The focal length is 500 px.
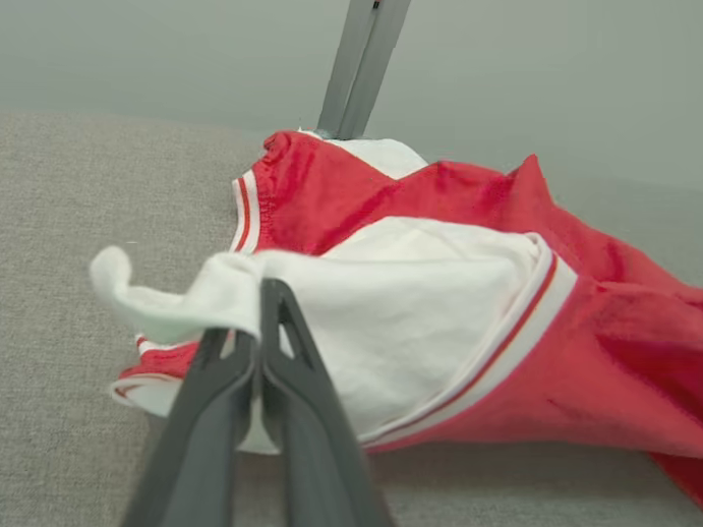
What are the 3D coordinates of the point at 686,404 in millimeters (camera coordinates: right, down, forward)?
(124, 53, 213)

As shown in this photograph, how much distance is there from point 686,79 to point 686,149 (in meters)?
0.14

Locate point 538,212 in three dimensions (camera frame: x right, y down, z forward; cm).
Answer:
(10.6, -3.0, 31.9)

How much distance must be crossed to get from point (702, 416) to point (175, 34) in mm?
649

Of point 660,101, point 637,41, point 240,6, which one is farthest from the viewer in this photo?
point 660,101

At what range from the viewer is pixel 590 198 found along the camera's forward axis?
1.620 ft

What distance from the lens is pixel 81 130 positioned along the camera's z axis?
0.35 meters

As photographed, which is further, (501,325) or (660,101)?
(660,101)

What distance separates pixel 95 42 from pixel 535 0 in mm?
586

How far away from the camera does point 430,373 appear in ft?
0.46

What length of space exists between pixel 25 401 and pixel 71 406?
0.02 m

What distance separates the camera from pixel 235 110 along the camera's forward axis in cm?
70.8

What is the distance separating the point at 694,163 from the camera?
972 millimetres

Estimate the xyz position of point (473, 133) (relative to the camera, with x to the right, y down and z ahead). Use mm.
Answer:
(184, -203, 831)

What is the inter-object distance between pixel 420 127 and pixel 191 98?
1.154 ft

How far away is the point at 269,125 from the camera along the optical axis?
0.74 metres

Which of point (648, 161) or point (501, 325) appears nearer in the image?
point (501, 325)

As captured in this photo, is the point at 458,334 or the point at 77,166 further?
the point at 77,166

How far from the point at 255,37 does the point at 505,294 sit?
612 millimetres

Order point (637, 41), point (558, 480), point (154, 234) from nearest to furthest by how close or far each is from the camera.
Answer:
point (558, 480) → point (154, 234) → point (637, 41)

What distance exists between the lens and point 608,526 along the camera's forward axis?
0.766 feet

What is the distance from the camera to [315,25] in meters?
0.66

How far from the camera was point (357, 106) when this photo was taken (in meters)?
0.76
